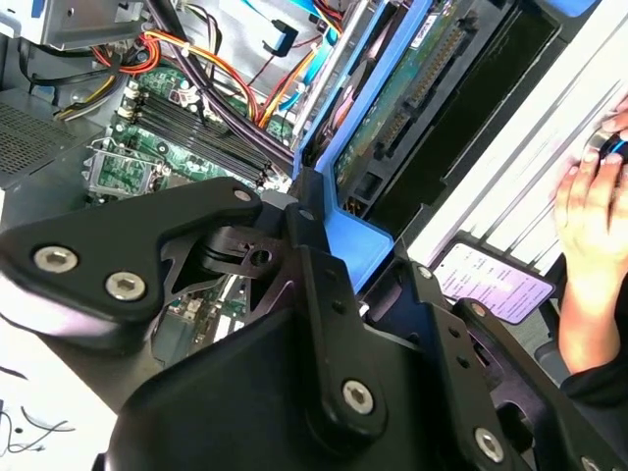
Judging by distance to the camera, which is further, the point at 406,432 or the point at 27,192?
the point at 27,192

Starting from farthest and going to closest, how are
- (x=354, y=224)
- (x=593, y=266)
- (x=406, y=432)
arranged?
(x=593, y=266), (x=354, y=224), (x=406, y=432)

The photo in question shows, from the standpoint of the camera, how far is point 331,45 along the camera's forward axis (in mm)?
278

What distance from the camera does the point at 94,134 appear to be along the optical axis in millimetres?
371

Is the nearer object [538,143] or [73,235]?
[73,235]

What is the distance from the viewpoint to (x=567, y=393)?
0.58 meters

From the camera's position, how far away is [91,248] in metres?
0.07

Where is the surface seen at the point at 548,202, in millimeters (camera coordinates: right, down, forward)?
(268, -35, 439)

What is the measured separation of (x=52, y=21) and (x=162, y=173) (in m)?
0.20

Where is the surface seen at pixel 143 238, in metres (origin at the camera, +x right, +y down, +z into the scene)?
(-0.034, 0.001, 0.078)

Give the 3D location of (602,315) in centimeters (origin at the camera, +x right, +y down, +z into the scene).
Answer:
(37.4, 10.6, 49.5)

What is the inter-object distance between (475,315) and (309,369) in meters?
0.07

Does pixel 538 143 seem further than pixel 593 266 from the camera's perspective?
No

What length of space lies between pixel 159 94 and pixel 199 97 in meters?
0.04

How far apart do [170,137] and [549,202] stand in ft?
1.38

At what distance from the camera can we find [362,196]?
140 mm

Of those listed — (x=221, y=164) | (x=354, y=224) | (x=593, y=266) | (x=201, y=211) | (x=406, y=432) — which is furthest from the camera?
(x=593, y=266)

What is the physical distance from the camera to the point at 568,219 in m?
0.42

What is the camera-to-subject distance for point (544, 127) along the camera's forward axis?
396 millimetres

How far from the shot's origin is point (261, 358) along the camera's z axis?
71 millimetres

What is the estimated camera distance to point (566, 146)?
407 mm

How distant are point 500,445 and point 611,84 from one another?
442mm

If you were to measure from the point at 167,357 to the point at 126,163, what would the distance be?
7.94 inches
